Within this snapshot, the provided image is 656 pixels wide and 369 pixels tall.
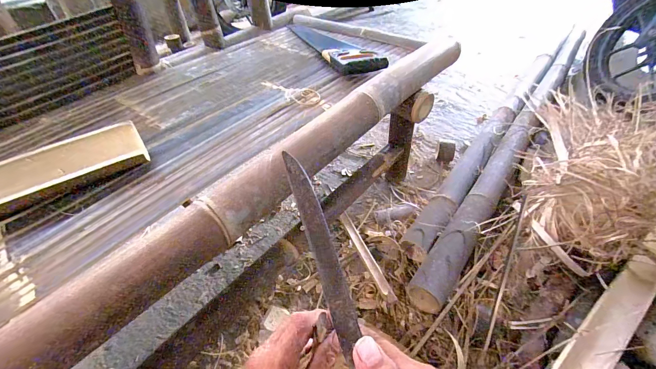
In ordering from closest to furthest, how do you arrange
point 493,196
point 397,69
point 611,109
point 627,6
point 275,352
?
point 275,352
point 397,69
point 493,196
point 611,109
point 627,6

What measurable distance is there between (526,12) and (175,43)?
2.058 metres

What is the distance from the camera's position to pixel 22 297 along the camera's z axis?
359 mm

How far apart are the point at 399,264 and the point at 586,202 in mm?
370

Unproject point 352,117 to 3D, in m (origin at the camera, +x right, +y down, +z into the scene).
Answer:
(0.045, -0.121, 0.566)

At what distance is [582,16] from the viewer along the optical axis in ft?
5.617

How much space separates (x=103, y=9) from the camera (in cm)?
66.6

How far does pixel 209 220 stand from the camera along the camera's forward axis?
0.425 metres

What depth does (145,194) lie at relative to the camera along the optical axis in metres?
0.474

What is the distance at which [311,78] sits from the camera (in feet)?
2.321

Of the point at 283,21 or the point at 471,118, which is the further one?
the point at 471,118

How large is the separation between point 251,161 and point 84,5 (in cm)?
51.7

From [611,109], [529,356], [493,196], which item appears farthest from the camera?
[611,109]

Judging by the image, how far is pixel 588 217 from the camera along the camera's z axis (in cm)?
55.8

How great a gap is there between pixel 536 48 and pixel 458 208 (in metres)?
1.240

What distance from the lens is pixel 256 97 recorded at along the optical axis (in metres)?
0.667

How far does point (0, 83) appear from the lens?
1.865ft

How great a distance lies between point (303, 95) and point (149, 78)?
405 millimetres

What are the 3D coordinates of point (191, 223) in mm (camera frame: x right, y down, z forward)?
(-180, 52, 415)

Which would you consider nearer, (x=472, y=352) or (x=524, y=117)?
(x=472, y=352)

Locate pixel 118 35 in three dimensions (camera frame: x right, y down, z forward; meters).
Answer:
(-0.467, -0.332, 0.702)

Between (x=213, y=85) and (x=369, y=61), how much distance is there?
36.0 cm

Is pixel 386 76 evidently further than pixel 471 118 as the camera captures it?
No
